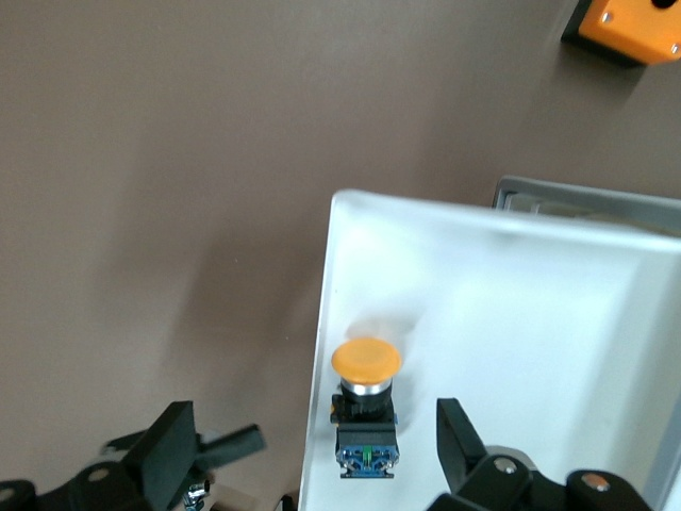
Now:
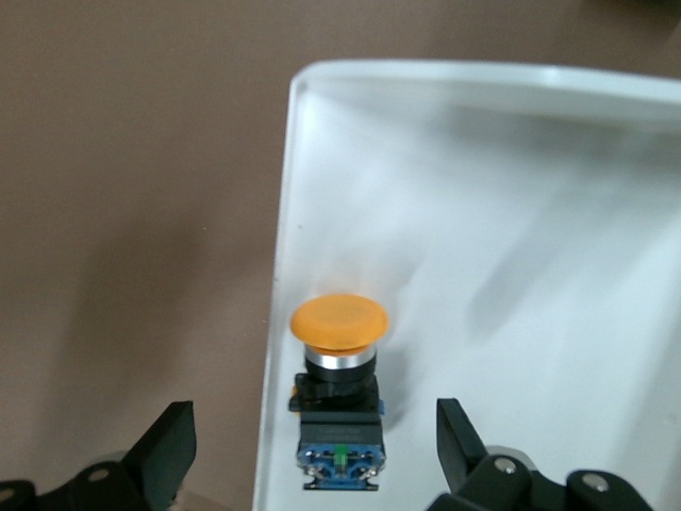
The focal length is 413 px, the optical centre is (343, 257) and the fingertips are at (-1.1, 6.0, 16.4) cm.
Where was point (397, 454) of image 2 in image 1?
[407, 451]
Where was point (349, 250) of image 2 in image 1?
[372, 306]
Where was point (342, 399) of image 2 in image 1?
[369, 414]
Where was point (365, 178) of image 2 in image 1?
[384, 255]
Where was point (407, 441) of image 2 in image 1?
[414, 441]
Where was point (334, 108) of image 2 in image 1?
[362, 211]
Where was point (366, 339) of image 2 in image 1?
[386, 374]
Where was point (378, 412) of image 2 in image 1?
[393, 422]
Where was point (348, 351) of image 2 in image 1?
[373, 383]
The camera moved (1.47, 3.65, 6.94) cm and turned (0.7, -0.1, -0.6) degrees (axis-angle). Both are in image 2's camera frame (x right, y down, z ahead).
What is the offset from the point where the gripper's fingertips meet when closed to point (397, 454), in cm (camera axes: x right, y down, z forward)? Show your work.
In image 1: (407, 451)
Lens distortion: small
With the camera's turn undone = (407, 451) rotated by (-0.7, 0.1, 0.6) degrees = (406, 458)
Shift in x = 406 - 397 = 9 px, too small to triangulate
Depth ~ 21.5 cm
Right of the camera = (x - centre x) * depth / focal length = (397 - 343) * 21.5 / 413 = 2.8 cm
Down from the camera = (y - centre y) * depth / focal length = (454 - 257) * 21.5 / 413 = 10.3 cm
From the fingertips = (right, down, depth) - fingertips = (2.8, 10.3, 21.5) - (-1.1, 6.0, 16.4) = (3.9, 4.3, 5.1) cm
If I closed now, would that point be between the fingertips? no
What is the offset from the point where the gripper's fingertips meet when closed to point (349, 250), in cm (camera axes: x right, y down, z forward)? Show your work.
In image 1: (372, 306)
Lens distortion: small
With the camera's turn undone = (372, 306) rotated by (-0.7, 0.1, 0.6) degrees = (372, 311)
Shift in y = 311 - 250 = 61 px
Pixels from centre = 311 - 257 = 54 px
Depth = (focal length * move down - pixels from centre * move ahead) / shift = (413 * 3.65 - 54 * 6.94) / 61 = (1507.45 - 374.76) / 61 = 1132.69 / 61 = 18.6 cm
Right of the camera = (x - centre x) * depth / focal length = (349 - 343) * 18.6 / 413 = 0.3 cm
Down from the camera = (y - centre y) * depth / focal length = (250 - 257) * 18.6 / 413 = -0.3 cm
From the fingertips = (right, down, depth) - fingertips = (0.3, -0.3, 18.6) - (-1.1, 6.0, 16.4) = (1.4, -6.3, 2.2) cm
If I closed now, would that point be between the fingertips? no
